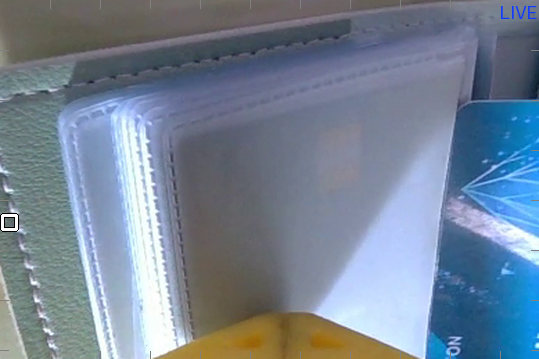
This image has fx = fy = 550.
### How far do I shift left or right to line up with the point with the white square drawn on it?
36 mm to the left

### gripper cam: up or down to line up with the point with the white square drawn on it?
up

